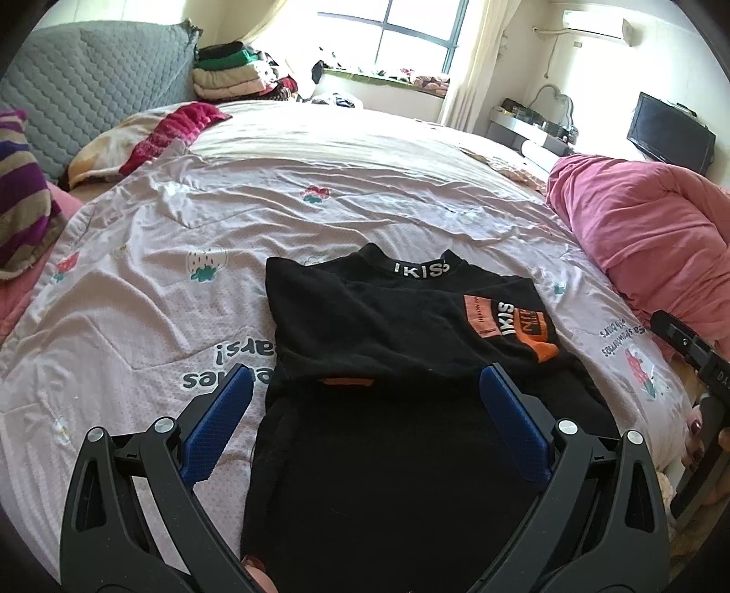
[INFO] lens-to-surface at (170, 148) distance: 475 mm
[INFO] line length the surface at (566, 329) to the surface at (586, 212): 484 mm
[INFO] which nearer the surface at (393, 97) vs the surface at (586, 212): the surface at (586, 212)
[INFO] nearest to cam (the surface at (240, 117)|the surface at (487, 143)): the surface at (240, 117)
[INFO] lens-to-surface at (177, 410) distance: 190 mm
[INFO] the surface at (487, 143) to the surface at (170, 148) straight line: 1684 mm
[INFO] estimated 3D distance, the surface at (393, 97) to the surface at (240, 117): 2008 mm
